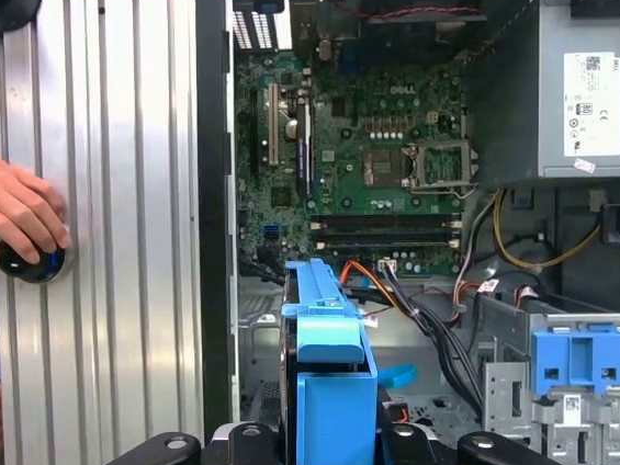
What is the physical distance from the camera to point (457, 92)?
1.558 ft

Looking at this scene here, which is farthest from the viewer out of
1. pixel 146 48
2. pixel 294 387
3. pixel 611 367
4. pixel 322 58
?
pixel 146 48

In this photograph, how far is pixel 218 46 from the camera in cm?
31.5

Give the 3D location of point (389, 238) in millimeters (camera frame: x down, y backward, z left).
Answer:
(6, -468, -84)

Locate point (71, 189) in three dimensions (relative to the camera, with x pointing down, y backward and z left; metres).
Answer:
(-0.050, -0.490, 0.276)

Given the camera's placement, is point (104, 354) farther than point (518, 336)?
Yes

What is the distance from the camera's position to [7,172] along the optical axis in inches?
17.79

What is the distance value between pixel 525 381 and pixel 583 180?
6.65 inches

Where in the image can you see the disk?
(328,384)

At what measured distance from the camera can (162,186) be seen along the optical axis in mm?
492

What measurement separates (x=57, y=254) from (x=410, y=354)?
41.2 cm

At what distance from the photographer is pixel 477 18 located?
335mm

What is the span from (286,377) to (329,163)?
0.378m

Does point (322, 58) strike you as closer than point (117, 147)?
Yes

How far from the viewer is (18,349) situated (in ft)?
1.618

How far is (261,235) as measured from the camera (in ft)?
1.558

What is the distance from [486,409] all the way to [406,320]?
167 mm

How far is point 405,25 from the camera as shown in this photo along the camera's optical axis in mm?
345
